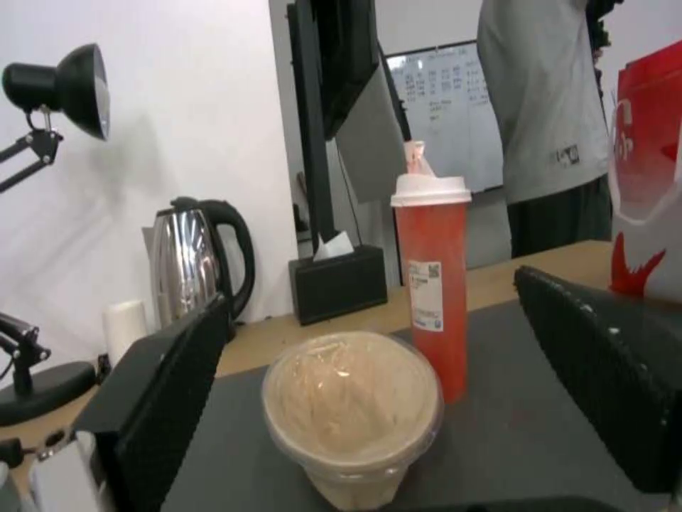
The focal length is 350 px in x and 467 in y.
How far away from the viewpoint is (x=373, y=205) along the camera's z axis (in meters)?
2.965

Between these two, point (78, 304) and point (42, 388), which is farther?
point (78, 304)

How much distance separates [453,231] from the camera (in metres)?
0.353

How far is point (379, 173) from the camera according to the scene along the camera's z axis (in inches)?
77.14

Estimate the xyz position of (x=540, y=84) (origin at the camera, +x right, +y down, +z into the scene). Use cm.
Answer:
(66.9, -43.8, 113.8)

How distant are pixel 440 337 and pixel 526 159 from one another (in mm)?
1073

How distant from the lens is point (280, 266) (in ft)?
2.734

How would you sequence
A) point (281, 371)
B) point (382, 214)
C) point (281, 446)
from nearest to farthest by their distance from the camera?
point (281, 446), point (281, 371), point (382, 214)

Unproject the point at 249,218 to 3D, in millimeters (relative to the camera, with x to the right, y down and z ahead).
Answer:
(-212, -74, 811)

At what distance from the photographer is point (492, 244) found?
317.6 centimetres

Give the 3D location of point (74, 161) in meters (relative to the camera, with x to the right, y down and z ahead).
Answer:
(-0.573, -0.163, 0.744)

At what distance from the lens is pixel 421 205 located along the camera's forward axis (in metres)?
0.348

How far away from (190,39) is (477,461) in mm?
811

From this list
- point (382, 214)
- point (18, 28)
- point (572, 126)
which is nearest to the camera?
point (18, 28)

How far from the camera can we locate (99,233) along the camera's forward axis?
2.508 feet

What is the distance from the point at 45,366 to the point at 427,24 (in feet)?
9.655

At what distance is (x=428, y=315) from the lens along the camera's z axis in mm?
374

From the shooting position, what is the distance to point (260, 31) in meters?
0.777

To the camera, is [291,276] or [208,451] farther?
[291,276]

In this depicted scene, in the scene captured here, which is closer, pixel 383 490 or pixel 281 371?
pixel 383 490

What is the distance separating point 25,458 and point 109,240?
1.348ft

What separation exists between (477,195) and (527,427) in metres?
2.999

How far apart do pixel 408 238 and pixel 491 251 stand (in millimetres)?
3111
